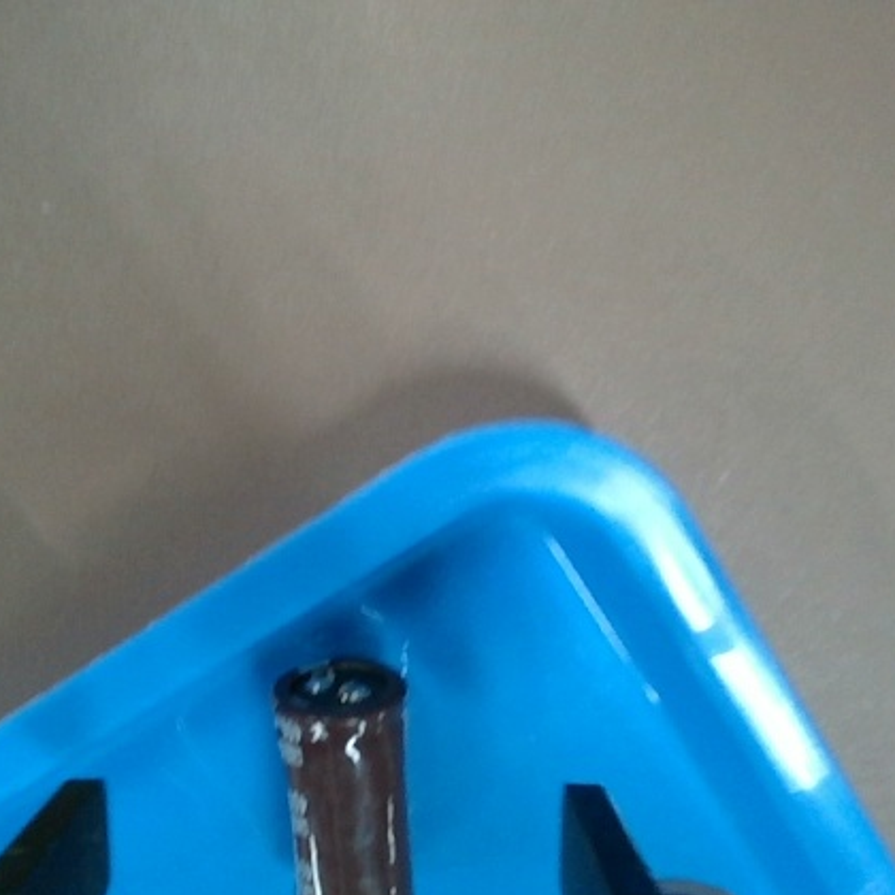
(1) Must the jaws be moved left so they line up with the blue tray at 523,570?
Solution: No
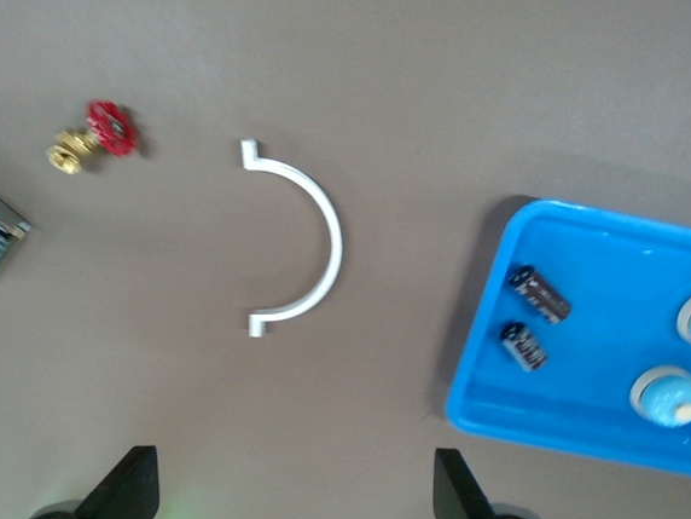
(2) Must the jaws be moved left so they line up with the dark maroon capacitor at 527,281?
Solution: No
